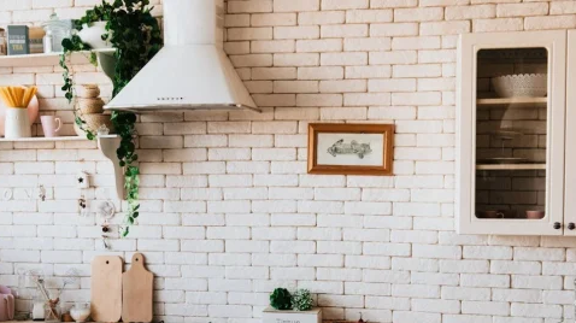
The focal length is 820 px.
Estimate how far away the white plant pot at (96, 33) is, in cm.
394.3
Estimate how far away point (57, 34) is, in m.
4.059
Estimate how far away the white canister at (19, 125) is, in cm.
412.1
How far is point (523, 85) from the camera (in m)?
3.479
